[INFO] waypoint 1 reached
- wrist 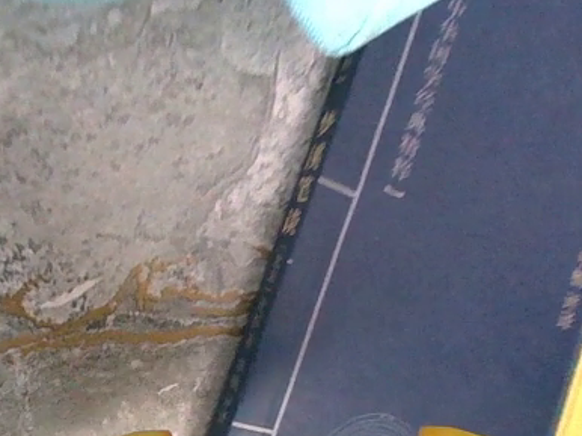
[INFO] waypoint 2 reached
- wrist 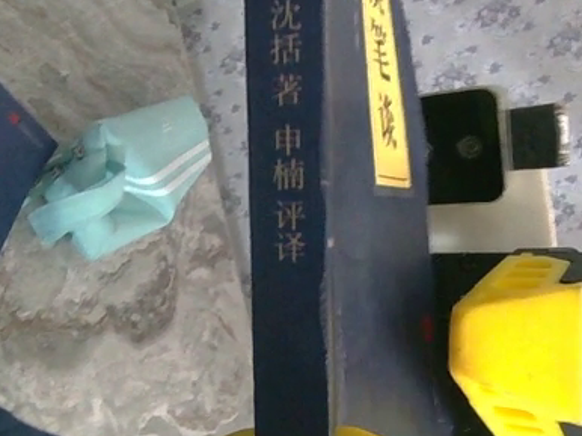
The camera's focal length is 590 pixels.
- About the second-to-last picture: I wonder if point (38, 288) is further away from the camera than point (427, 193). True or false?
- False
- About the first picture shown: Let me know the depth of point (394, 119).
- In camera coordinates, point (394, 119) has a depth of 120 mm.
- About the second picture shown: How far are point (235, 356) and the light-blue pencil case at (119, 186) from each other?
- Point (235, 356) and the light-blue pencil case at (119, 186) sit about 295 mm from each other.
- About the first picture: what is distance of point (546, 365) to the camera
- The distance between the lens and point (546, 365) is 141 mm.
